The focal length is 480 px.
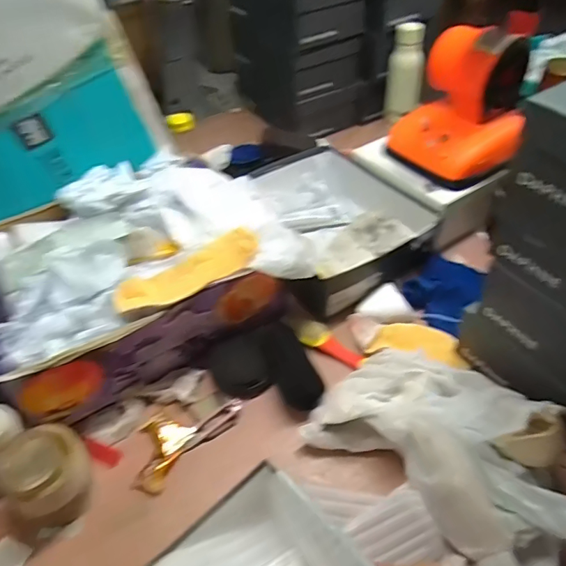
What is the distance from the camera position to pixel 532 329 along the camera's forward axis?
56.9 centimetres

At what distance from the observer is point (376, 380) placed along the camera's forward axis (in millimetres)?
616

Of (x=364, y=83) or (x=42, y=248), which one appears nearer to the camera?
(x=42, y=248)

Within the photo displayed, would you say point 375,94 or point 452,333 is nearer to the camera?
point 452,333

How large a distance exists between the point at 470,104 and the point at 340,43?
0.361 m

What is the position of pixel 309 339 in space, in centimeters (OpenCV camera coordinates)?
(4.1, 8.6, 74.4)

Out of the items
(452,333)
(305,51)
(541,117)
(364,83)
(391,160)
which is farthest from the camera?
(364,83)

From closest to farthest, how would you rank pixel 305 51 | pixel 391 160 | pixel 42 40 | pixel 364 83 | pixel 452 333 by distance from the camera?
pixel 42 40, pixel 452 333, pixel 391 160, pixel 305 51, pixel 364 83

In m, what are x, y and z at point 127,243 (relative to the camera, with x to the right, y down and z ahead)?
(-0.217, -0.055, 0.674)

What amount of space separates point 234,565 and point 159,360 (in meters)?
0.286

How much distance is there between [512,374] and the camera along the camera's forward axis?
2.061 feet

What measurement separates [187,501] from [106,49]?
2.059ft

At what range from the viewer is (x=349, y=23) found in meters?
0.996

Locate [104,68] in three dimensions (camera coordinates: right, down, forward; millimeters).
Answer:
(-266, -319, 719)

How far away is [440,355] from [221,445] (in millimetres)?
338

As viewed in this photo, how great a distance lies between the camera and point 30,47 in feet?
2.054

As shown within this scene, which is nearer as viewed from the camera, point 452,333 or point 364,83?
point 452,333

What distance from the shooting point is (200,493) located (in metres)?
0.600

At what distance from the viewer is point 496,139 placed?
76.8 cm

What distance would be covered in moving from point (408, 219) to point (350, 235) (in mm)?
109

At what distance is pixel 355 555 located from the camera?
0.451 meters

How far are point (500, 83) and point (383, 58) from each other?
1.033 ft

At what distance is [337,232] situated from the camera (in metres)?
0.844
